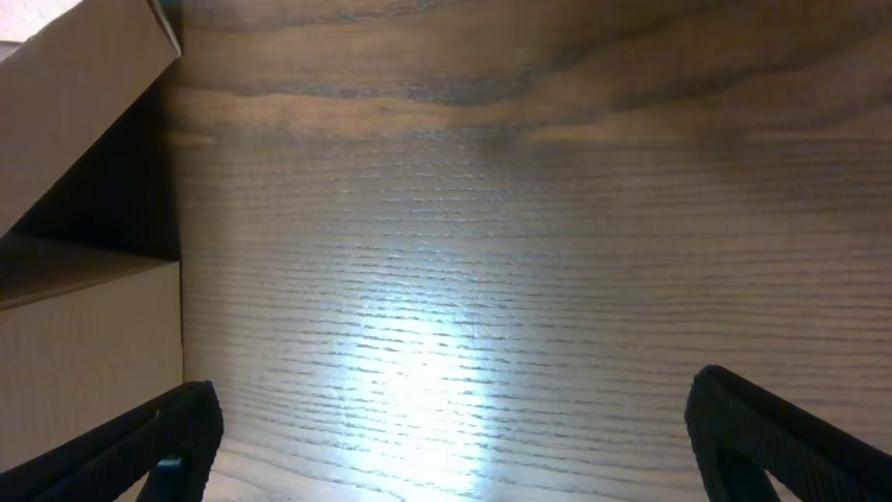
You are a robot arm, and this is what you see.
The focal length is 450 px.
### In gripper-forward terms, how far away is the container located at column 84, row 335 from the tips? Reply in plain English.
Counting only the direction the gripper points, the container located at column 84, row 335 is ahead of the jaw tips by 75 millimetres.

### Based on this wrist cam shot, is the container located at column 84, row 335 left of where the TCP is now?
yep

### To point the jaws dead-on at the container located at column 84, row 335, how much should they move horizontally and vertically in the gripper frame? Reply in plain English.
To line the gripper up with the container located at column 84, row 335 in its own frame, it should move 142 millimetres to the left and 34 millimetres down.

